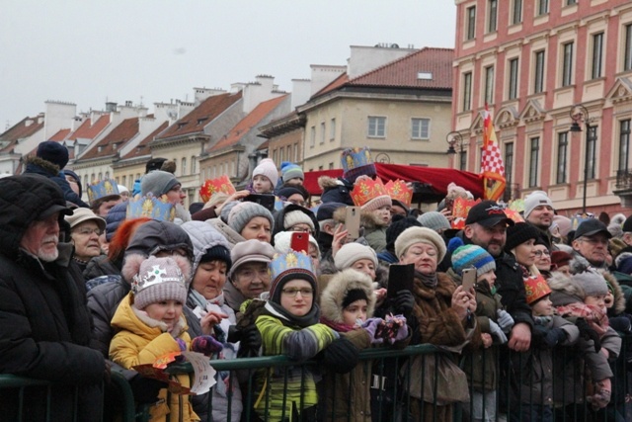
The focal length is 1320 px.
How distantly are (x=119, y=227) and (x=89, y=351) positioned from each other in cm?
191

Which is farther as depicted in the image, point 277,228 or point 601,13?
point 601,13

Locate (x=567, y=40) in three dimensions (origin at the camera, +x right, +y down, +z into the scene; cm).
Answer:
(1022, -695, 5372)

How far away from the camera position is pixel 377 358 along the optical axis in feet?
25.0

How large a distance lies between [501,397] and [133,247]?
318cm

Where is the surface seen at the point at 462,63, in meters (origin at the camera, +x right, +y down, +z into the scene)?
(7.02, -7.04, 63.22)

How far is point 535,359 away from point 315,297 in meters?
2.46

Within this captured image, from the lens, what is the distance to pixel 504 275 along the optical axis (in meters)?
9.15

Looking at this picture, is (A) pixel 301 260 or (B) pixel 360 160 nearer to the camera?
(A) pixel 301 260

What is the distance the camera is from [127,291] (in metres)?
6.55

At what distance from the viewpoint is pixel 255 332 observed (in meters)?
6.91

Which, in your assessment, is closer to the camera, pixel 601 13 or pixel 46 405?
pixel 46 405

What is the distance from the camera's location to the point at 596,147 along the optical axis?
50750 millimetres

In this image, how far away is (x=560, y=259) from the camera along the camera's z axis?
33.8 ft

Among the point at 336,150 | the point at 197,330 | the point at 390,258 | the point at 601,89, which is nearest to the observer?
the point at 197,330

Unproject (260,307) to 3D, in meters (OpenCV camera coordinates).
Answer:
(-0.30, 0.52, 7.05)

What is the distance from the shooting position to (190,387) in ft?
20.4

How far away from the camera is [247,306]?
7098 millimetres

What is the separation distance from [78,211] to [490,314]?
9.14ft

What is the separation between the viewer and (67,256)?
5758 millimetres

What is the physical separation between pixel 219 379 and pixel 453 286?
218cm

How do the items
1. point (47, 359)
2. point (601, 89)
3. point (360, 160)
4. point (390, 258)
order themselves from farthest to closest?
point (601, 89) > point (360, 160) > point (390, 258) > point (47, 359)

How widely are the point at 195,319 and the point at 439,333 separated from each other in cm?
198
